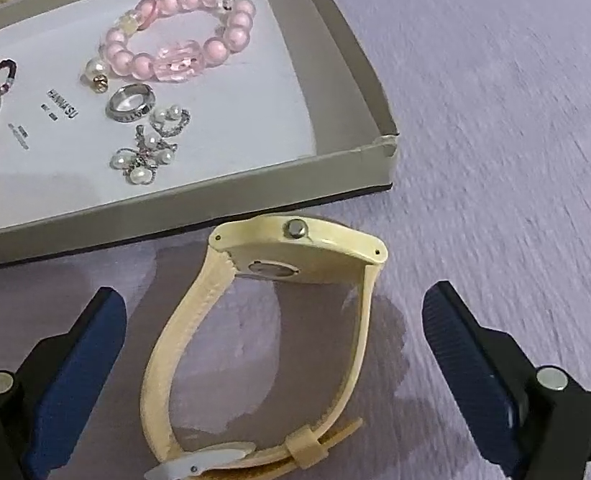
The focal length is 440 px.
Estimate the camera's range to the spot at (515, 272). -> 13.6cm.
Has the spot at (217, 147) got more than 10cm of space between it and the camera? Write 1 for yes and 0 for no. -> 1
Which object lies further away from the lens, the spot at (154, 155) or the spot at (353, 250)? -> The spot at (154, 155).
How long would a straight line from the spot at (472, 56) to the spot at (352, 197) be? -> 10.5cm.
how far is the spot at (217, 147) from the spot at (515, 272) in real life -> 12.1cm.
